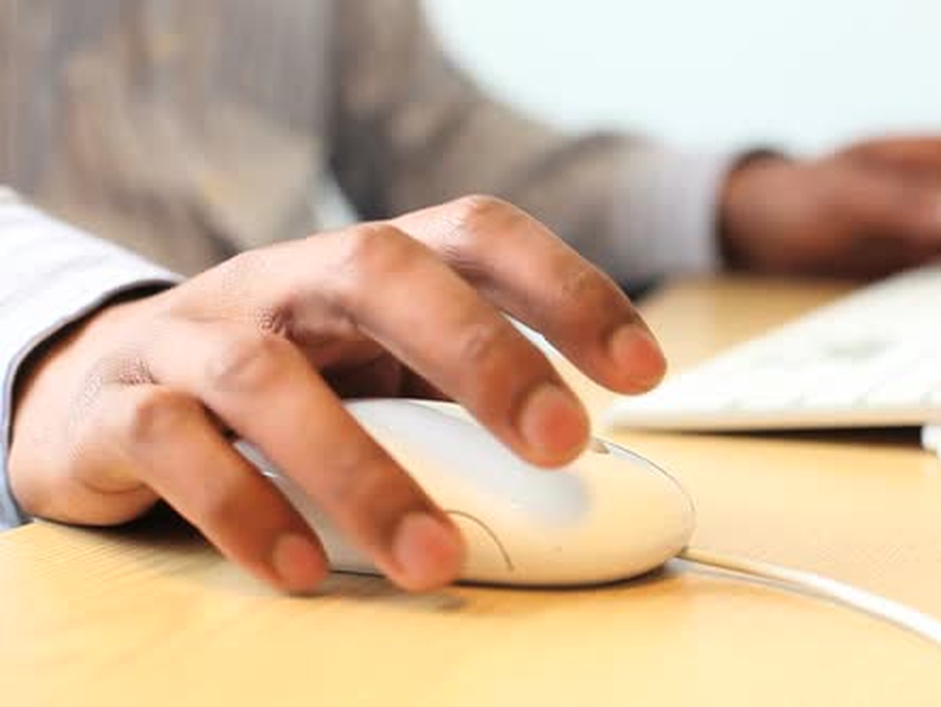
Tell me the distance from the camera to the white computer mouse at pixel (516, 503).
506 mm
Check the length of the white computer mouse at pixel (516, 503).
105 mm
